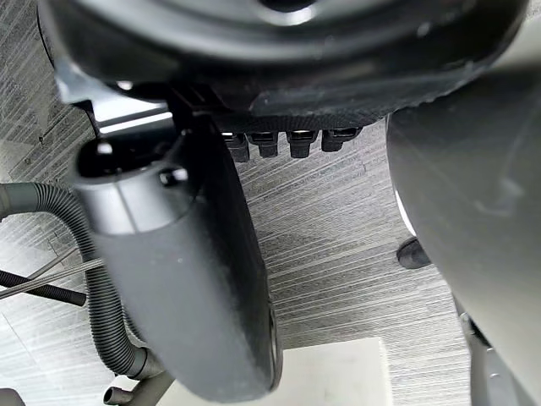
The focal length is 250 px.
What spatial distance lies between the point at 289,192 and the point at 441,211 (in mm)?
542

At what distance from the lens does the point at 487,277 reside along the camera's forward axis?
95mm

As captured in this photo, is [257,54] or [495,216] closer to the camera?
[257,54]

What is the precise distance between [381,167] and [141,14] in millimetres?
592

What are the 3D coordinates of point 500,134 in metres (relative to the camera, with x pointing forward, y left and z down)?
(0.084, -0.075, -0.025)

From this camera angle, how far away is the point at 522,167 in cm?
7.9

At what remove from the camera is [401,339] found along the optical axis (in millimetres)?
664

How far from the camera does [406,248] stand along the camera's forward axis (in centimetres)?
58.9

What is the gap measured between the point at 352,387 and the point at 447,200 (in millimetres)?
628

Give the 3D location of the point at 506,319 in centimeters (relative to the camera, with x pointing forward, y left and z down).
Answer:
(9.3, -8.5, 4.1)

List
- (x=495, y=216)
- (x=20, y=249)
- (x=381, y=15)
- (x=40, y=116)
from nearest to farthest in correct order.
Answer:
(x=381, y=15)
(x=495, y=216)
(x=40, y=116)
(x=20, y=249)

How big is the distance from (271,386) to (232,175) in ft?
0.20

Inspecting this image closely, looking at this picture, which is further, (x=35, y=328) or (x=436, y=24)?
(x=35, y=328)

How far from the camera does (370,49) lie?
45 millimetres

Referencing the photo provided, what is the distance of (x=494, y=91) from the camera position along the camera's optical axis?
0.09 meters

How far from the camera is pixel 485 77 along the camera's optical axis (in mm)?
89

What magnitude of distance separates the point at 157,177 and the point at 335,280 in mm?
683

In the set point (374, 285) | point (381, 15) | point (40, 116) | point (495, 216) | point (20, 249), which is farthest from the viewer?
point (20, 249)

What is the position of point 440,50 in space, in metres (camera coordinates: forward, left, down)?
(0.045, -0.029, -0.028)

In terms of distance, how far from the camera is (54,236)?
0.93 metres

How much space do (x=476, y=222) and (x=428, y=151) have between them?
0.03 metres

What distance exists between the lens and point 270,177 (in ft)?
2.13
